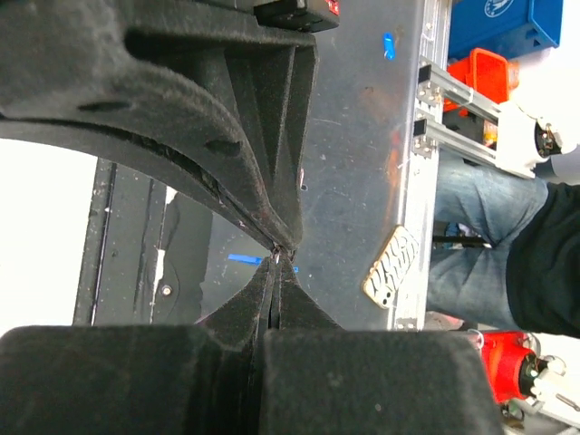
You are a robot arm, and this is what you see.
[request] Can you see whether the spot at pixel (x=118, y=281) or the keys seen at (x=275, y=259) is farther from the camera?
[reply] The spot at pixel (x=118, y=281)
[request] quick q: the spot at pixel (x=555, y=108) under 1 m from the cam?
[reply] Yes
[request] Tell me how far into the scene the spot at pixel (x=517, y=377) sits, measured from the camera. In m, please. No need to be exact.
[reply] Approximately 0.74 m
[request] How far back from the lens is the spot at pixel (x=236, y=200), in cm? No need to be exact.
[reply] Approximately 11 cm
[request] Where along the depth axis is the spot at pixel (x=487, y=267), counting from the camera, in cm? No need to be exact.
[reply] Approximately 95 cm
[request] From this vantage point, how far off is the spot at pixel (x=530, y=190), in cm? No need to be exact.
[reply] Approximately 87 cm
